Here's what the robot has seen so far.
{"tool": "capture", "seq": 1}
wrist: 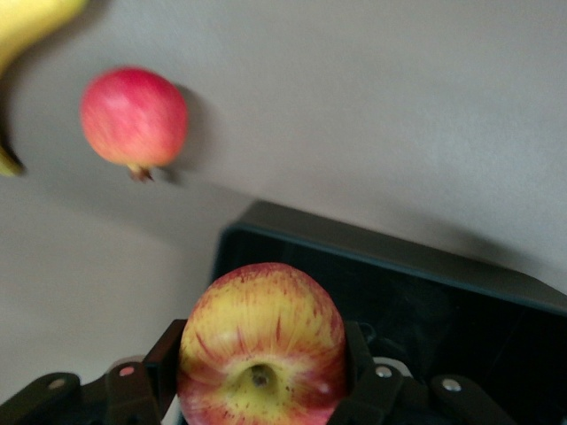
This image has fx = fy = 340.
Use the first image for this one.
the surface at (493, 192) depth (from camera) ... 31.6 centimeters
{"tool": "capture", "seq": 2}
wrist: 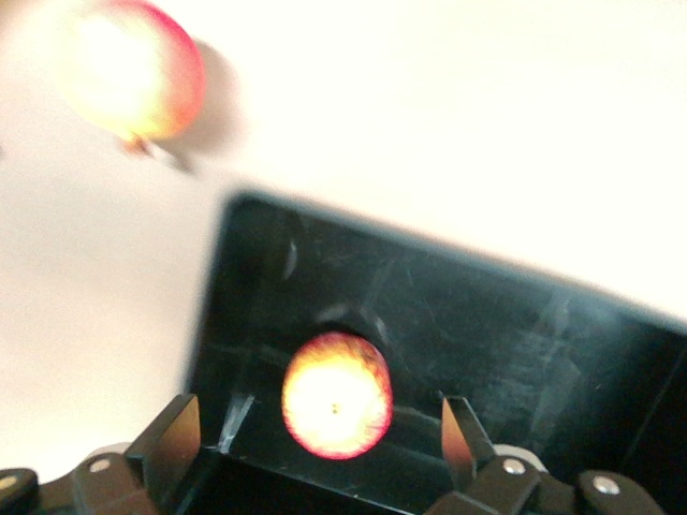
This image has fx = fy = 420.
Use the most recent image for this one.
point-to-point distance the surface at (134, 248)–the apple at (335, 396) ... 19.0 centimeters
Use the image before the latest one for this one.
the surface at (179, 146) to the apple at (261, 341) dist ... 20.2 centimeters
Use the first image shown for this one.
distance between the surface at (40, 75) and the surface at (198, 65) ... 14.2 centimeters
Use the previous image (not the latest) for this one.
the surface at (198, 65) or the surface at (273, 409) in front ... The surface at (273, 409)
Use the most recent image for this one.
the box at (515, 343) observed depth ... 30.1 centimeters
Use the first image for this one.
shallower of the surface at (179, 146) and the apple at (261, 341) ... The apple at (261, 341)
